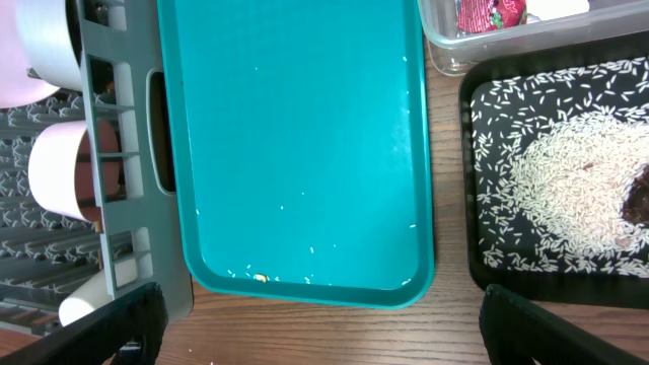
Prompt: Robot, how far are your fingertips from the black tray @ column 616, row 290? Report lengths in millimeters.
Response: ~287 millimeters

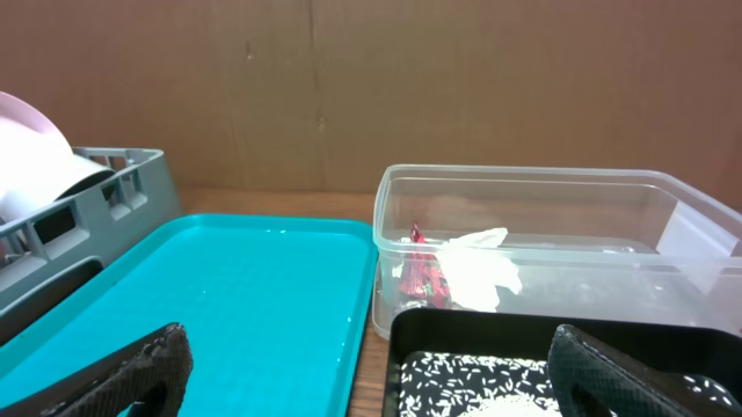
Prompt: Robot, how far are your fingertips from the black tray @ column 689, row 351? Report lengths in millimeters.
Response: ~326 millimeters

